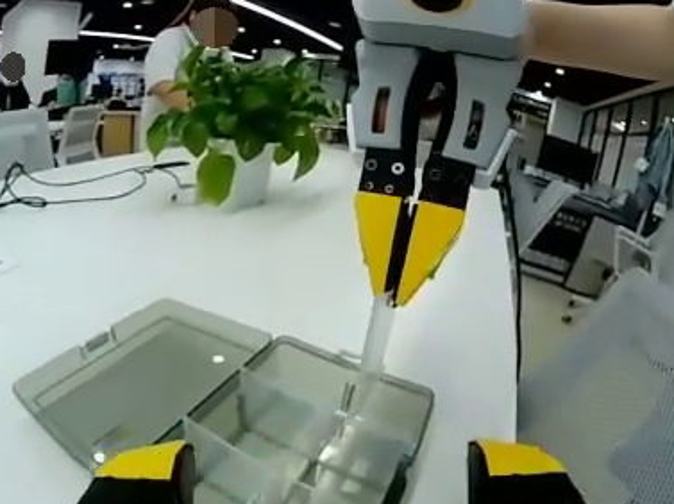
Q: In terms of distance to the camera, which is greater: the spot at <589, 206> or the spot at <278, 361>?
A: spot at <589, 206>
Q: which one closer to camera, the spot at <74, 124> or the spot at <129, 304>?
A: spot at <129, 304>
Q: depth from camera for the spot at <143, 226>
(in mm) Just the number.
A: 539
